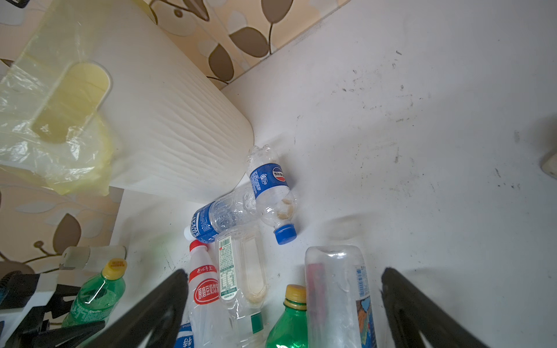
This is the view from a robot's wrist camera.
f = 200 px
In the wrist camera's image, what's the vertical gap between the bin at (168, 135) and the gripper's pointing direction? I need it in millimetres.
Roughly 8 millimetres up.
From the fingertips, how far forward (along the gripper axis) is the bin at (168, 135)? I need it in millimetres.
Roughly 196 millimetres ahead of the tips.
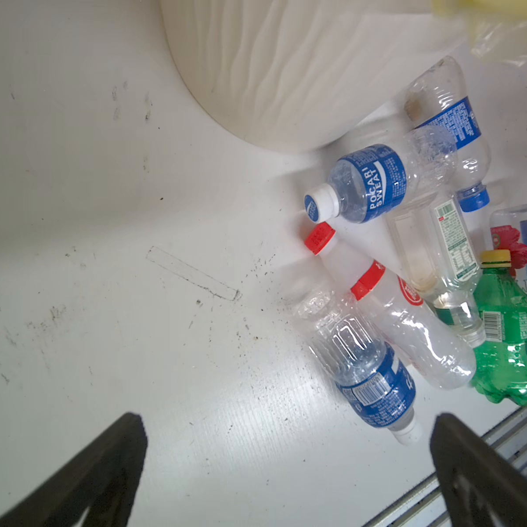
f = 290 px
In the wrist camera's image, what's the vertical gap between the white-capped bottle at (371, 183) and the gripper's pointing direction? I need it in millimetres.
Roughly 30 millimetres up.
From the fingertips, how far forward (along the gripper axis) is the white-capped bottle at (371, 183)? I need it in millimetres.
Roughly 195 millimetres ahead of the tips.
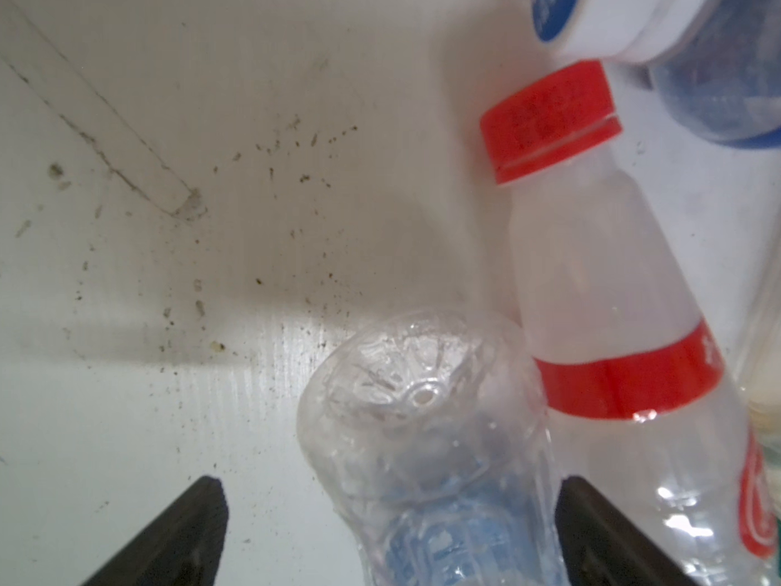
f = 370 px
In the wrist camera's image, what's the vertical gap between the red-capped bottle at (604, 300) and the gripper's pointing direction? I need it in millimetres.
Roughly 46 millimetres up.
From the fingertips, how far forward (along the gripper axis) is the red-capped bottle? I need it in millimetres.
Roughly 14 millimetres ahead of the tips.
